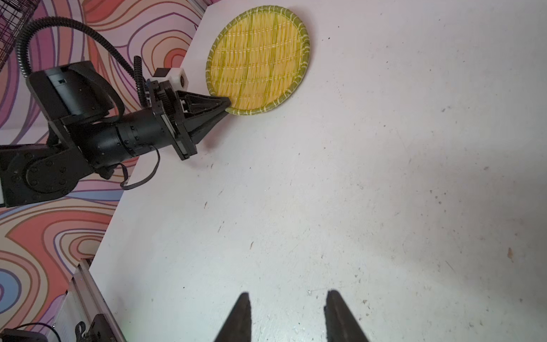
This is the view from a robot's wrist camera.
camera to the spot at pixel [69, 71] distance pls I'd estimate 29.2 centimetres.
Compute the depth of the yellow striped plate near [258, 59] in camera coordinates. It's 42.6 centimetres away.
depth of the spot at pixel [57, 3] The depth is 51.9 centimetres.
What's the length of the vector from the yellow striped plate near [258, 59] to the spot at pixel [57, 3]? Best guess: 45.5 centimetres.
